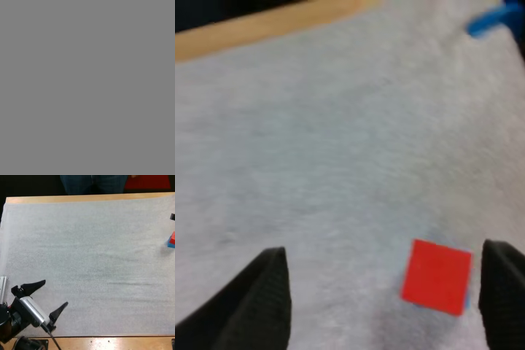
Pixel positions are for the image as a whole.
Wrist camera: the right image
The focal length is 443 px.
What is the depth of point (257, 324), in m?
0.09
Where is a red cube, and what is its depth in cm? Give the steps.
Location: (436, 277)
Endpoints: (430, 308), (445, 246)
Apparent span = √((445 − 430)² + (308 − 246)²) = 64 px
Physical span ≈ 4.0 cm
Depth = focal length × physical span / apparent span = 443 × 4.0 / 64 = 27.7 cm
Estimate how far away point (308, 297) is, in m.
0.36
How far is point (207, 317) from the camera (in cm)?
7.7
